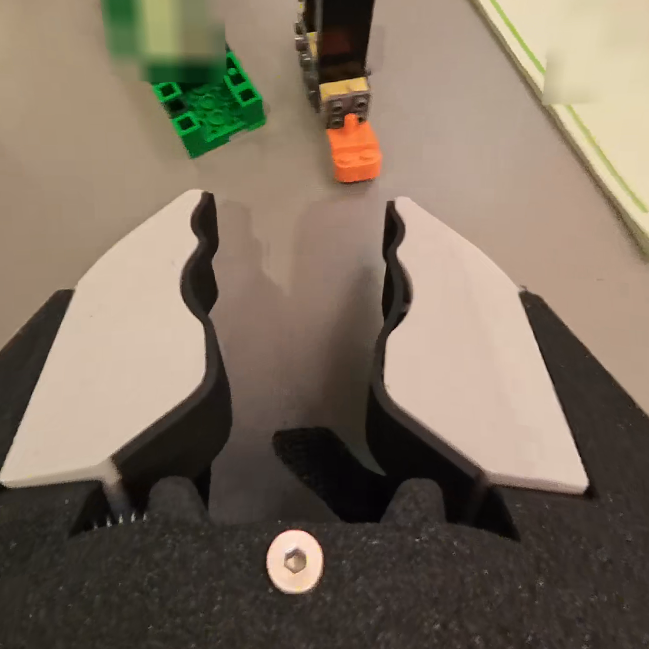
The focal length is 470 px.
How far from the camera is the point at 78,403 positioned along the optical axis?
0.233 feet

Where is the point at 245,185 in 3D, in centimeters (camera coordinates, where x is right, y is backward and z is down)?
(-2.9, -16.4, -5.2)

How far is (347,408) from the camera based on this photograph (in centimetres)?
15.1

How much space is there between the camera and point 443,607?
0.053 metres

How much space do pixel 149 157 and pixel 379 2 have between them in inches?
4.68

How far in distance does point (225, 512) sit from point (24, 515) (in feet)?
0.294

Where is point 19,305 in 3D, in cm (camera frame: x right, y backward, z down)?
(-10.2, -15.4, -0.7)

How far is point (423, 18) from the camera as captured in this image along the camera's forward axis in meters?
0.181

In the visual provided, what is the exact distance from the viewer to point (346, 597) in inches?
2.09

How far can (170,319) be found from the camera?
84 mm

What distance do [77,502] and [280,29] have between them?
18.7 cm

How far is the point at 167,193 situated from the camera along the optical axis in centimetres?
16.3

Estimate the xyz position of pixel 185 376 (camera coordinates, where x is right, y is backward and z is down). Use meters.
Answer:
(-0.022, -0.076, 0.007)

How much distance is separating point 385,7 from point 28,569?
0.213m

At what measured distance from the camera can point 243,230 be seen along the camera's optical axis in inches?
6.34

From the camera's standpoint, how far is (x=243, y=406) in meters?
0.150
